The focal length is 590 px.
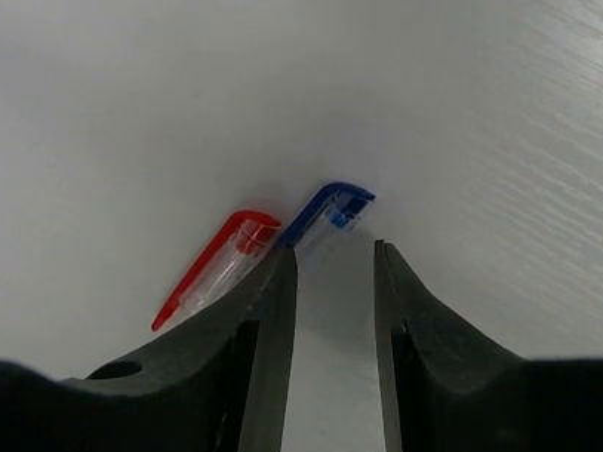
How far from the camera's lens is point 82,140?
0.175 m

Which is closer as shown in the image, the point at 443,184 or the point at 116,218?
the point at 443,184

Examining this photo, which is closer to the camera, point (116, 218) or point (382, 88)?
point (382, 88)

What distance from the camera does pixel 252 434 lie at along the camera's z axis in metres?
0.093

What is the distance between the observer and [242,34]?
15.6cm

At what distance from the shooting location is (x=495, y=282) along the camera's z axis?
15.1cm

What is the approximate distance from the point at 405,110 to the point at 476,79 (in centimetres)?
2.0

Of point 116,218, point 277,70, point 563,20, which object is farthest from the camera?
point 116,218

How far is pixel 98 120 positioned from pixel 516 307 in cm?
12.8

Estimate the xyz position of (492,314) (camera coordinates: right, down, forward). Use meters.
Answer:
(0.051, 0.023, 0.153)

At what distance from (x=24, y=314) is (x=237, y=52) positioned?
0.350ft

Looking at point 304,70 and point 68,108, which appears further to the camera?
point 68,108

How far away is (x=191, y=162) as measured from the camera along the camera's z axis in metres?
0.167

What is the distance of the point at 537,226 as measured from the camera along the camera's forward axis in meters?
0.145

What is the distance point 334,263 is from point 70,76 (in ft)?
0.306

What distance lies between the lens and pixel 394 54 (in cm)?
14.7

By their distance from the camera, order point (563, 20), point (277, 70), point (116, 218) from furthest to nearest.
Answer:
point (116, 218) → point (277, 70) → point (563, 20)

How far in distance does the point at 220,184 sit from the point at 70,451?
4.94 inches

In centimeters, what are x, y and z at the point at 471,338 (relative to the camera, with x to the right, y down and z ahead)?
(2.5, 1.7, 8.7)

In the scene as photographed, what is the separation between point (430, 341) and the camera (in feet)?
0.280

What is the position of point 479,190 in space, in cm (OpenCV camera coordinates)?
(4.6, -0.9, 14.8)

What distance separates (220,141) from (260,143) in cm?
1.2

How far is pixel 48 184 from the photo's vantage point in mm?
181
